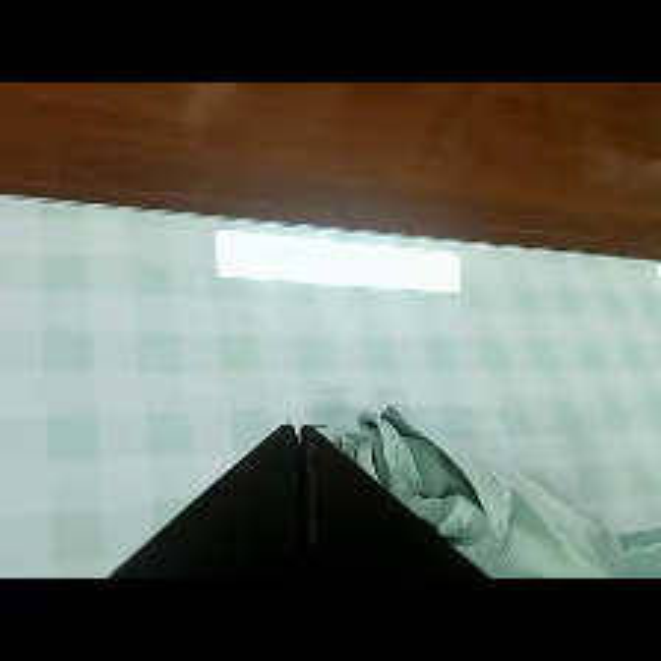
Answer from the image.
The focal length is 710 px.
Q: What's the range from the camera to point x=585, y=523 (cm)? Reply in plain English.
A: Looks like 70.7 cm.
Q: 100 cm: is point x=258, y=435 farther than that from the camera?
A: nope
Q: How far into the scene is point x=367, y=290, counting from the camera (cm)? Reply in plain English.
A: 77.0 cm, roughly.
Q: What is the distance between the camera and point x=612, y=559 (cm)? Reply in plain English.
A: Somewhere near 70.2 cm.
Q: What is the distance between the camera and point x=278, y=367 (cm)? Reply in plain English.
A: Approximately 67.8 cm.
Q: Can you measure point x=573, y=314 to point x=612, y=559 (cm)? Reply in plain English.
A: That's roughly 31.7 cm.
